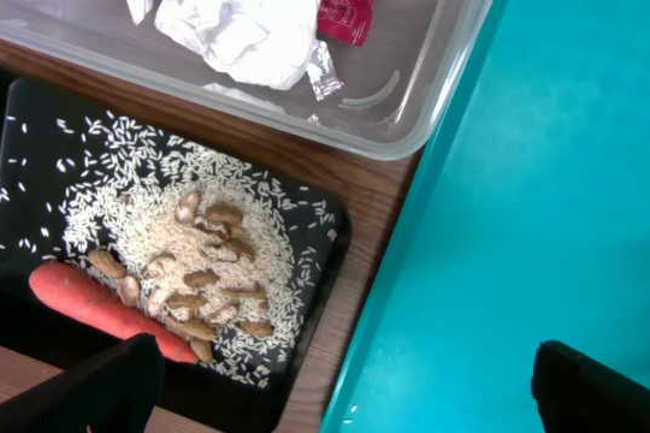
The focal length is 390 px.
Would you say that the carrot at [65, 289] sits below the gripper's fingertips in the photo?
Nope.
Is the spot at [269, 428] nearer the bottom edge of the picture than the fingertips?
Yep.
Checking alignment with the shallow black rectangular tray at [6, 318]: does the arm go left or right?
Left, judging by the image.
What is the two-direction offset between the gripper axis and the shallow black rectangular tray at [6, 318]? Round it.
Move the gripper 10 inches to the left and 5 inches down.
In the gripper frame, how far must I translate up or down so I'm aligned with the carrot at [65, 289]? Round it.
For the arm to point straight at the carrot at [65, 289], its up/down shift in the end effector's frame is 4 inches down.
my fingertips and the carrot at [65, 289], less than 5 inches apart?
Nope
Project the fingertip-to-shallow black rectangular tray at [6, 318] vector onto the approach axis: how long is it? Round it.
6 inches in the pointing direction.
